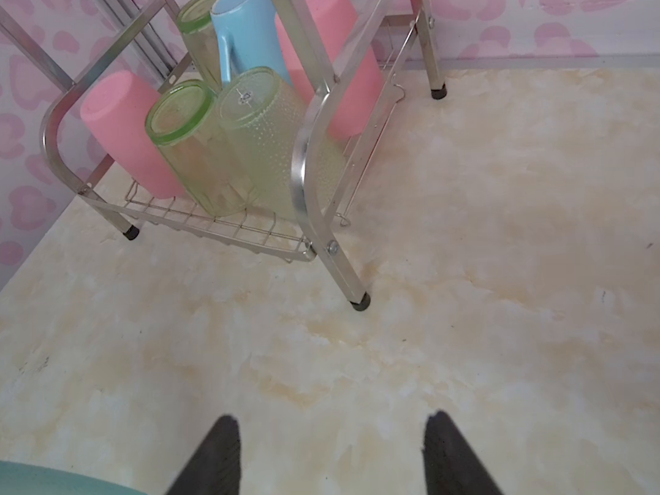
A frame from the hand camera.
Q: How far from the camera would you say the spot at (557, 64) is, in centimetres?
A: approx. 39.2 cm
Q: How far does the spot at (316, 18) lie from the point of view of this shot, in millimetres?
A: approx. 290 mm
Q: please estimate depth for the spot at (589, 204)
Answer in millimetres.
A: approx. 313 mm
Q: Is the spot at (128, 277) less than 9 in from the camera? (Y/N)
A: N
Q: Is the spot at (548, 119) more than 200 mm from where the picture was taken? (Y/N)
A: Y
